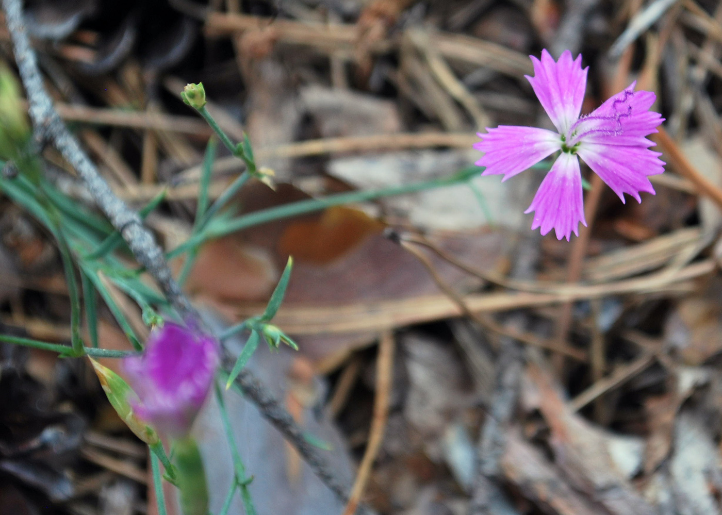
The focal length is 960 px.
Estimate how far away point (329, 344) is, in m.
0.156
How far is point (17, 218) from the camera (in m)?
0.164
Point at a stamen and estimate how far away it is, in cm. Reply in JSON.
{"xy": [610, 117], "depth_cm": 11.3}
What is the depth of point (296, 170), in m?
0.172
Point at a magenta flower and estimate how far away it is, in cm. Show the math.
Position in the image: (576, 139)
Opposite edges: (482, 173), (661, 117)
Size in the image = sqrt((661 - 482)**2 + (173 - 117)**2) = 188 px
Real size ~ 2.2 cm
Distance = focal length * real size / size in the image = 960 * 2.2 / 188 = 11.2 cm
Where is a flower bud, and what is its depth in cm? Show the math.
Position in the image: (124, 402)
Opposite edges: (92, 358), (153, 444)
Size in the image = sqrt((153 - 92)**2 + (444 - 358)**2) = 105 px
Real size ~ 1.1 cm
Distance = focal length * real size / size in the image = 960 * 1.1 / 105 = 10.1 cm
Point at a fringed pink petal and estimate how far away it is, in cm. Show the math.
Position in the image: (619, 120)
Opposite edges: (570, 136), (658, 112)
Size in the image = sqrt((658 - 570)**2 + (136 - 112)**2) = 91 px
Real size ~ 1.1 cm
Distance = focal length * real size / size in the image = 960 * 1.1 / 91 = 11.6 cm
